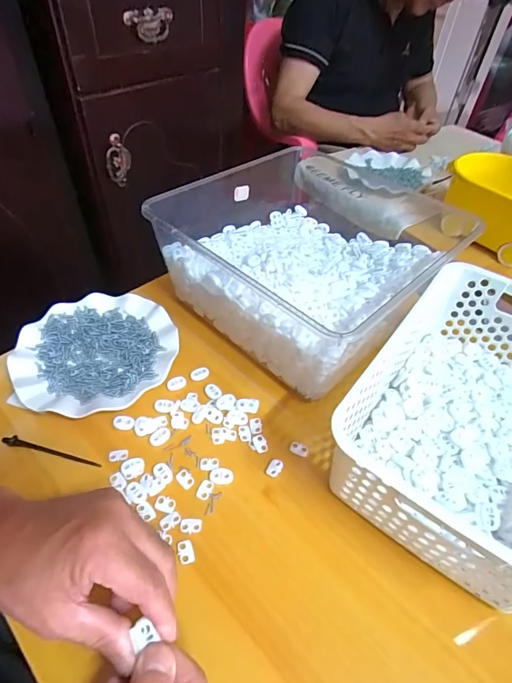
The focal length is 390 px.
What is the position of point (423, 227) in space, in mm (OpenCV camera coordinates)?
(313, -214, 735)

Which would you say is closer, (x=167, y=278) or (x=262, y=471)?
(x=262, y=471)

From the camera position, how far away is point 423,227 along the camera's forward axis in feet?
2.41

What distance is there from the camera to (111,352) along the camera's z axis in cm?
47.7

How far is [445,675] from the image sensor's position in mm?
293

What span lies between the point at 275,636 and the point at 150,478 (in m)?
0.17

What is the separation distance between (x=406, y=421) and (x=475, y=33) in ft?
8.76

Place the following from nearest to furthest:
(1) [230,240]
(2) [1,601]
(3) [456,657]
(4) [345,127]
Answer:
(2) [1,601] → (3) [456,657] → (1) [230,240] → (4) [345,127]

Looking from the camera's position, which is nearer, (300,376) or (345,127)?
(300,376)

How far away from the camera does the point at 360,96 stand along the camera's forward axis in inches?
44.16

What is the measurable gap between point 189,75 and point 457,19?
7.087 ft

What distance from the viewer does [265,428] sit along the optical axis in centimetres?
43.0

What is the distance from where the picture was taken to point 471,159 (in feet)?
2.33

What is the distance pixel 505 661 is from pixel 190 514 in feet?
0.89

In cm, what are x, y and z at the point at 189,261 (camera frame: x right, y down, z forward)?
(-7.9, -9.5, 46.7)

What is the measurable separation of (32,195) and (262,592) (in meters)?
0.73

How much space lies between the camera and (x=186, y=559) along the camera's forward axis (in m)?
0.34

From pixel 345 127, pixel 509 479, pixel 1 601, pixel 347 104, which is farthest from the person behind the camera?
pixel 347 104

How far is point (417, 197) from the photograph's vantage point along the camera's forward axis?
2.573ft

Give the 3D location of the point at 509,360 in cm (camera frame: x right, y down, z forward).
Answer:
(31.2, 2.3, 48.4)

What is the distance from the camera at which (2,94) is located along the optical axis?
57.0 cm

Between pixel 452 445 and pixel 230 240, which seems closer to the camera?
pixel 452 445

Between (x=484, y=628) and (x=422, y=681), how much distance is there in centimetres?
6.8
